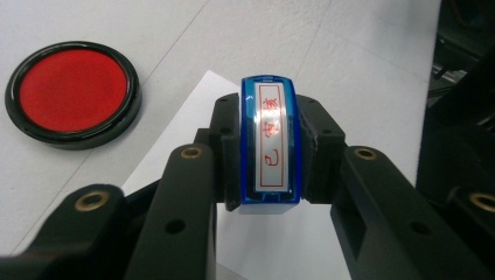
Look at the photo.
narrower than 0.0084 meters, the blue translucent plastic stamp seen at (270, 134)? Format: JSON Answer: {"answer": false}
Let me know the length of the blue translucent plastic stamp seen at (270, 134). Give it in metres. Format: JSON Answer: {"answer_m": 0.046}
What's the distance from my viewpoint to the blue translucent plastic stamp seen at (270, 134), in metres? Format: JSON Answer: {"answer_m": 0.086}
